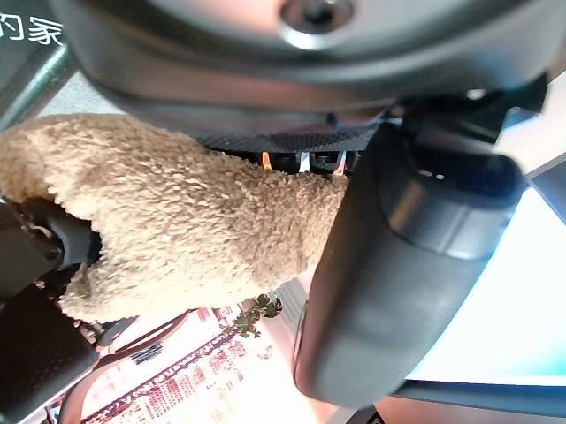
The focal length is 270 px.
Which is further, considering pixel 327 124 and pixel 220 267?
pixel 220 267

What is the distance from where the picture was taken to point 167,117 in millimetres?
62

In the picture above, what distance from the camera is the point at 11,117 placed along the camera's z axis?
27.9cm

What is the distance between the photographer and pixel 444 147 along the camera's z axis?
0.177 feet

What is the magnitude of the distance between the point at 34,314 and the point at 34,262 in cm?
2.3

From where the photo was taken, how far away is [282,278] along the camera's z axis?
11.3 cm

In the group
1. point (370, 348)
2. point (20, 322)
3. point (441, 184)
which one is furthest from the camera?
point (20, 322)

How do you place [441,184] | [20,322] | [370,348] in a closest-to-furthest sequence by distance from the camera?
[441,184] → [370,348] → [20,322]

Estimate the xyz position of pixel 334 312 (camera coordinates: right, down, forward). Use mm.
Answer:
(10, 25, 72)

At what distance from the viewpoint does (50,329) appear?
0.110m

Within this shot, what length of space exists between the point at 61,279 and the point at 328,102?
12.9cm

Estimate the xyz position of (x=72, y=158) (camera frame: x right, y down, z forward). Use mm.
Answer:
(-80, -22, 94)

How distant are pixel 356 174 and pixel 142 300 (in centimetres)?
9.6

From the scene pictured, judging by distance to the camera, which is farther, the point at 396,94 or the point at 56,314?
the point at 56,314

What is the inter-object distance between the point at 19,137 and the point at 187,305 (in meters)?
0.088

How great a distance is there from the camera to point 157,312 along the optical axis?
0.363ft

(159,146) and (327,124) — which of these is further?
(159,146)

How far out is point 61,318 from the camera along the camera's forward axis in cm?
11.2

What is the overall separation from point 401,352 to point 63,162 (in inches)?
5.02

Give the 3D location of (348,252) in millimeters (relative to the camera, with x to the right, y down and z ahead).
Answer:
(12, 8, 65)

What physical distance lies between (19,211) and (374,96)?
13.2 cm

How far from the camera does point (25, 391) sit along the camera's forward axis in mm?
100

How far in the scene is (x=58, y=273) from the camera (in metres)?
0.112
